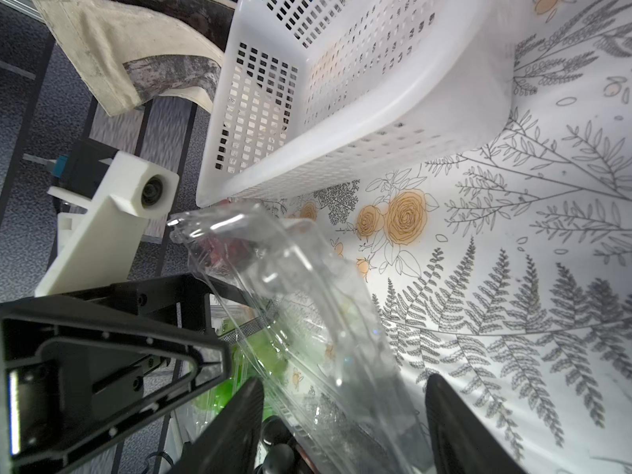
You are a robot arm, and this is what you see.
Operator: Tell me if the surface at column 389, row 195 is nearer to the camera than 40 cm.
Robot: Yes.
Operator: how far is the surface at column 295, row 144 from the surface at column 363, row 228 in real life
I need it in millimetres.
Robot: The distance is about 126 mm.
